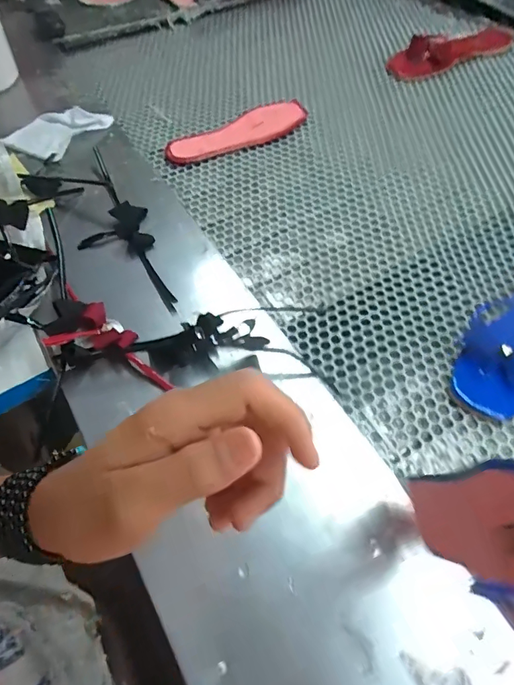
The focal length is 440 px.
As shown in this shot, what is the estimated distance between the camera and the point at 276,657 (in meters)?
0.357

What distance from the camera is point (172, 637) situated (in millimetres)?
350

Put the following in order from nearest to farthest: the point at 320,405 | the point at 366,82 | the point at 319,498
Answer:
the point at 319,498 → the point at 320,405 → the point at 366,82

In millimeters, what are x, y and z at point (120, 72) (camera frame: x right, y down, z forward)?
(-324, -637, 997)

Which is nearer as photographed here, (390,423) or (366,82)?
(390,423)

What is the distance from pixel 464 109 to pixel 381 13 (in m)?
0.419

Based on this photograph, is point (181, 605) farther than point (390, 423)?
No

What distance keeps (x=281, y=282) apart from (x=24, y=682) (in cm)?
48.2

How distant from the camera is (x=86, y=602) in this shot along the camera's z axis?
1.420ft

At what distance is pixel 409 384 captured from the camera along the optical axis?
0.512 meters

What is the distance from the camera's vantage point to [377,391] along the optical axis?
1.660 ft

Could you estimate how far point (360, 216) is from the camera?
650mm

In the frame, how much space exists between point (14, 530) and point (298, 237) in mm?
512

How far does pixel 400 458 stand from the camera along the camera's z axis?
1.550 ft

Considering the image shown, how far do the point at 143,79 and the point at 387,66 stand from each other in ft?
1.849

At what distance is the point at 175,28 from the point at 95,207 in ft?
2.156

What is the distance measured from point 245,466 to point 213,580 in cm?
25.0

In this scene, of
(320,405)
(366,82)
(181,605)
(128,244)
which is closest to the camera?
(181,605)

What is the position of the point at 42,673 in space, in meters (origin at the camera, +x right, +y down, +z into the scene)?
(-0.180, 0.276, 0.357)

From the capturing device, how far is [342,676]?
353 millimetres

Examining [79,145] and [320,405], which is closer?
[320,405]

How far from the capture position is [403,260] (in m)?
0.610

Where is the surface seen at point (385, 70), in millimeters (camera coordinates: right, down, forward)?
(254, -547, 892)
